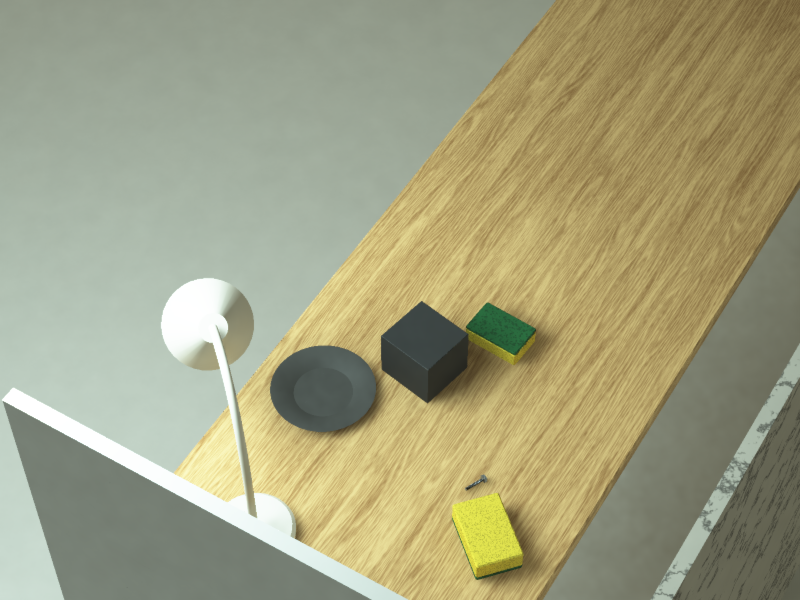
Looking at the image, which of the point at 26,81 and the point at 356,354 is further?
the point at 26,81

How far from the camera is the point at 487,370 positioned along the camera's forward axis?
8.672ft

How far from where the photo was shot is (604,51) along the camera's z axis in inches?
120.70

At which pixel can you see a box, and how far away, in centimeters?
(424, 351), 256.1 centimeters

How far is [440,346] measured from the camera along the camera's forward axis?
8.419 ft

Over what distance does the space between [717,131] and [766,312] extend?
3.095 feet

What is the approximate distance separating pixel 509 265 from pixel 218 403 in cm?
107.6

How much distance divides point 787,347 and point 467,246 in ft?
3.94

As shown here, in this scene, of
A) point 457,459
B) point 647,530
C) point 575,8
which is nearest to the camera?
point 457,459

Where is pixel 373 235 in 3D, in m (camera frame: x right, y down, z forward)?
(-0.042, -0.102, 2.808)

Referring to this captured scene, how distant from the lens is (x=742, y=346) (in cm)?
374.4

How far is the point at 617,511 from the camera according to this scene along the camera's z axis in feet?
11.46

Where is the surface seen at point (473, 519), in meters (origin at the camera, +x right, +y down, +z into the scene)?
(0.101, 0.303, 2.441)

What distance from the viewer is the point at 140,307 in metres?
3.81

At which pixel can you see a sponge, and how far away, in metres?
(500,333), 2.647 metres

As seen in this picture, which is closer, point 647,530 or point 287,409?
point 287,409

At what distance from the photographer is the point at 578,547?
344.3 cm

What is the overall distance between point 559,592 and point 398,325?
1.00 m

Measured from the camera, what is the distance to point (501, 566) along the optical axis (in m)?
2.41
